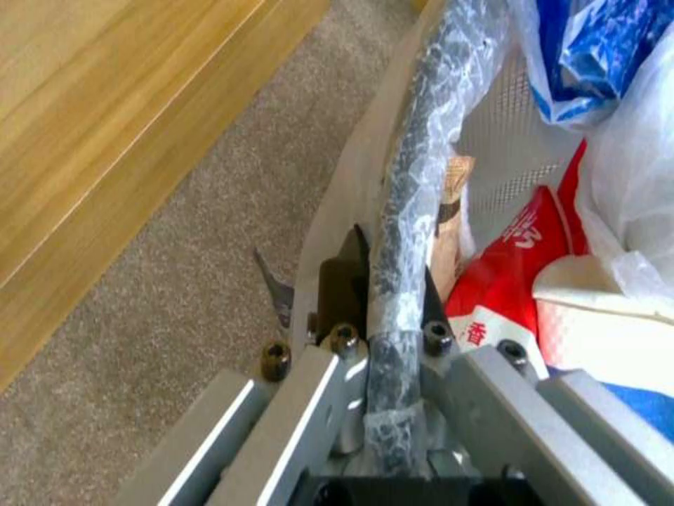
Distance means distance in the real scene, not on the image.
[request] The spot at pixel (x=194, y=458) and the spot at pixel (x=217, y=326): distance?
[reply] About 10 inches apart.
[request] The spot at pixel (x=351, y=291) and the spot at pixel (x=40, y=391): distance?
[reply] About 12 inches apart.
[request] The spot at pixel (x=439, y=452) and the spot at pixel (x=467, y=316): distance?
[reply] About 4 inches apart.
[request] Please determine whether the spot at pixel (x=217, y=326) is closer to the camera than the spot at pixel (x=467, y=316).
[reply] No
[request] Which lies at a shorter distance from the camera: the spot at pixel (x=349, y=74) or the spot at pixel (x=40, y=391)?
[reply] The spot at pixel (x=40, y=391) is nearer the lens.
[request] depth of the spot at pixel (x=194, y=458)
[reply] It's about 3 inches away.
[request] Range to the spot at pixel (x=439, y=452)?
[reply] The camera is 4 inches from the spot at pixel (x=439, y=452).
